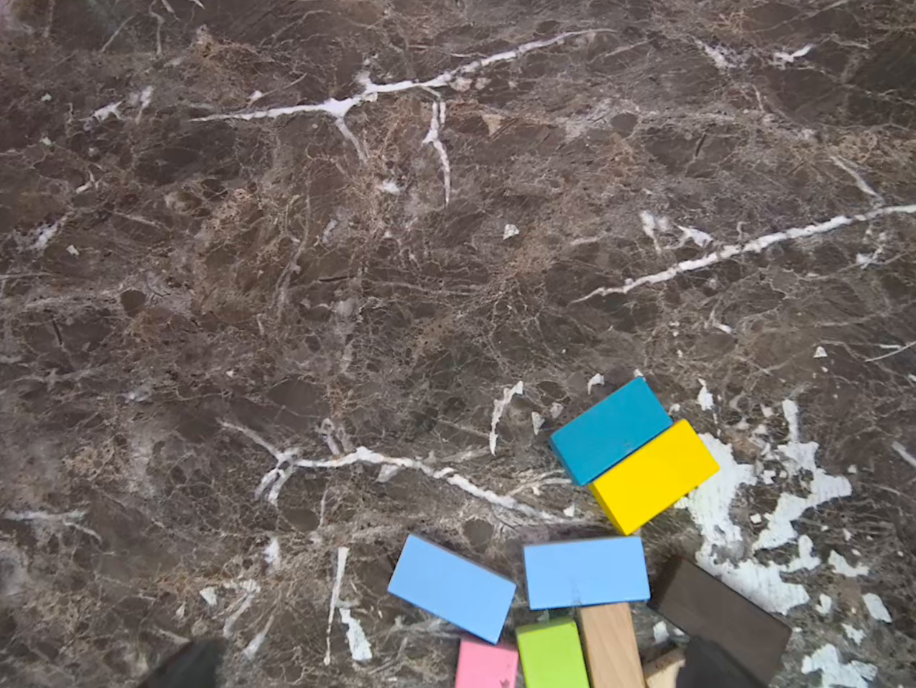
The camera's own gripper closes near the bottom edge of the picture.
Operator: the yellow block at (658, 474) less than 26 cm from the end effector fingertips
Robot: Yes
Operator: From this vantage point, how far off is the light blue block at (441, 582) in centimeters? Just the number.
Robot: 25.4
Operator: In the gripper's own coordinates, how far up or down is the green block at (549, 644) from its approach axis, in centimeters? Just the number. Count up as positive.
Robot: -13.0
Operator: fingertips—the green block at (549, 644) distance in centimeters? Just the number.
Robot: 17.3
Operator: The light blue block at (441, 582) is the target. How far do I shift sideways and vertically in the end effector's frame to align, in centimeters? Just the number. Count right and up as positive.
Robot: (-0.3, -11.1)
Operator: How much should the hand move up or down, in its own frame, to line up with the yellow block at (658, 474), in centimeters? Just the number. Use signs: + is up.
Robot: -6.9
